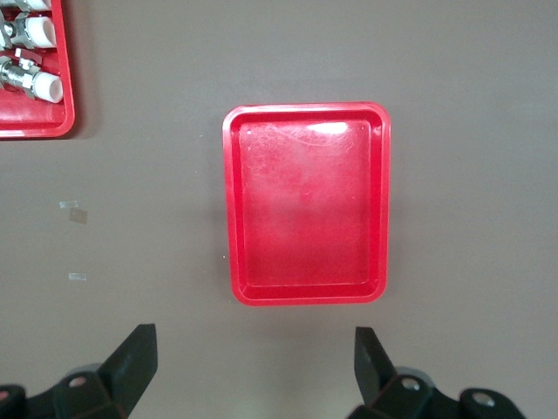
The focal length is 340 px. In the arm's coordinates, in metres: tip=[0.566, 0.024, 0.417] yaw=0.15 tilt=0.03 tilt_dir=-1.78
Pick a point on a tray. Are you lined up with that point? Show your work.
Tray: pixel (307, 166)
Where the gripper would land: (275, 210)
Offset right in the picture ≈ 0.055 m
Offset up in the picture ≈ 0.074 m
Picture right, in the arm's axes = (cos(yaw), sin(yaw)) = (cos(0.15), sin(0.15)) = (0.989, 0.149)
Picture up, in the arm's axes = (-sin(yaw), cos(yaw)) = (-0.149, 0.989)
Move = offset right × picture right + offset up × picture up = 0.055 × (0.989, 0.149) + 0.074 × (-0.149, 0.989) = (0.043, 0.081) m
Goal = tip + move = (0.566, 0.024) + (0.043, 0.081) = (0.609, 0.105) m
Length of the move = √(0.043² + 0.081²) = 0.092 m
Lined up (within 0.02 m)? 0.092 ≥ 0.02, so no
